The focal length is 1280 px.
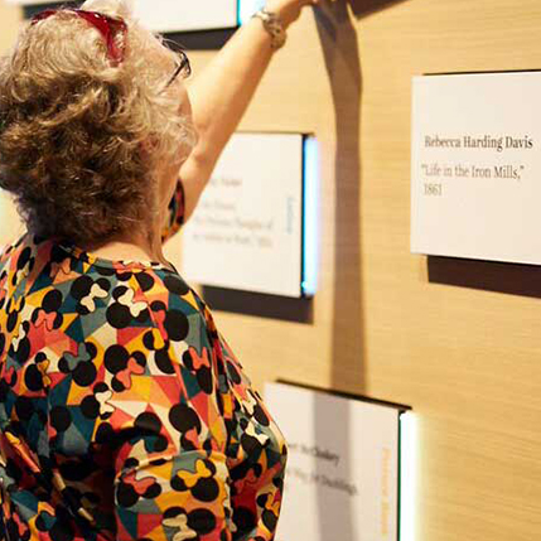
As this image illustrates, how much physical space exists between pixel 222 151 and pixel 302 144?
0.15 metres

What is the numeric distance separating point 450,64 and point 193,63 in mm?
679

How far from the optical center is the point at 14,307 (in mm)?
1610

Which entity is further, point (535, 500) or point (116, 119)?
point (535, 500)

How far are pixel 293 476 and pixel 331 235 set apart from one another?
1.47 feet

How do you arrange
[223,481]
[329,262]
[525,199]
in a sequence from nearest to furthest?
1. [223,481]
2. [525,199]
3. [329,262]

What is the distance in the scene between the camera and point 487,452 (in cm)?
202

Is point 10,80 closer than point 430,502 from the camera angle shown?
Yes

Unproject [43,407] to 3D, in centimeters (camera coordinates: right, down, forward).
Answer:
(-27, 17, 153)

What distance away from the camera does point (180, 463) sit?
143 centimetres

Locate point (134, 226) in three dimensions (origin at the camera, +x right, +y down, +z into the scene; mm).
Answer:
(-168, -54, 1566)

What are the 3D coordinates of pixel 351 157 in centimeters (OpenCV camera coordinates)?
(14, -20, 220)

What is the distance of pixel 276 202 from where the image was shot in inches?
91.9

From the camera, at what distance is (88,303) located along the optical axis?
150 centimetres

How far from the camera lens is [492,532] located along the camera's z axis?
202 cm

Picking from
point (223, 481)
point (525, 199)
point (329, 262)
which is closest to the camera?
point (223, 481)

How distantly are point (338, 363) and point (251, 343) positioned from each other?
9.5 inches

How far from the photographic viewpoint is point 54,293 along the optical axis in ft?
5.05

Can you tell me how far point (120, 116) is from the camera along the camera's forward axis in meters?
1.50

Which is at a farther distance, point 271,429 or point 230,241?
point 230,241

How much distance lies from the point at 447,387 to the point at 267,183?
532 millimetres

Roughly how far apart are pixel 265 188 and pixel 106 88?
2.86ft

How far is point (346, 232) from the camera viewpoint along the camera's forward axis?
223 centimetres
